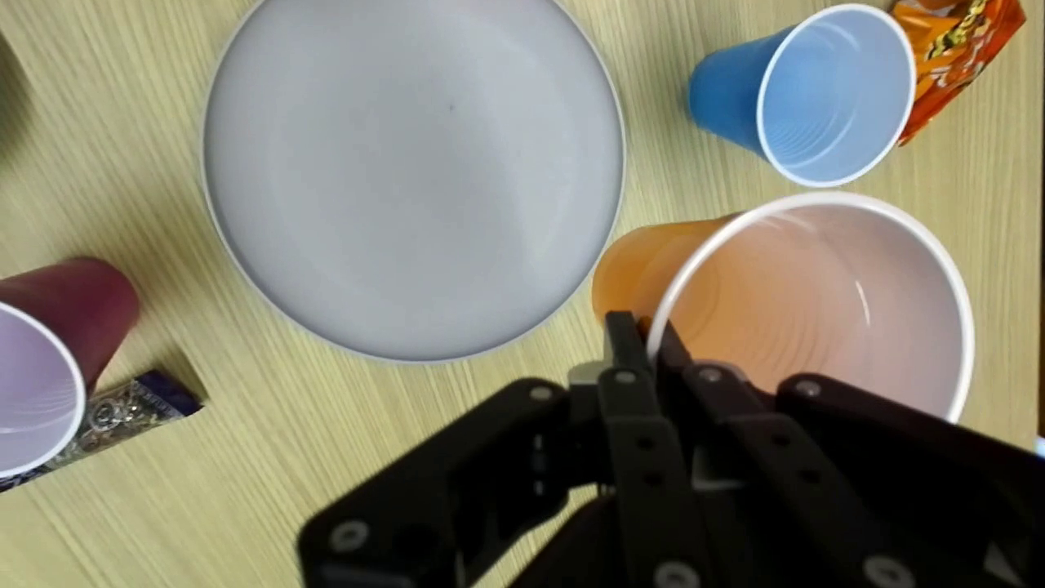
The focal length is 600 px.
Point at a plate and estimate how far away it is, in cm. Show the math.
Location: (415, 127)
Opposite edges: (204, 180), (622, 180)
Apparent span = 622 − 204 = 418 px
Real span ≈ 27.0 cm
Distance from the camera = focal length × real span ÷ apparent span = 600 × 27.0 ÷ 418 = 38.8 cm
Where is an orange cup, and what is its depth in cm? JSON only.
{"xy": [807, 284], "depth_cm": 20.2}
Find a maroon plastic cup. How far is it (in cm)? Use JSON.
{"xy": [67, 300], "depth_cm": 29.9}
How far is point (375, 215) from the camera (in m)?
0.40
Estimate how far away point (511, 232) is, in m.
0.42
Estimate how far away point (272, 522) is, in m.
0.46
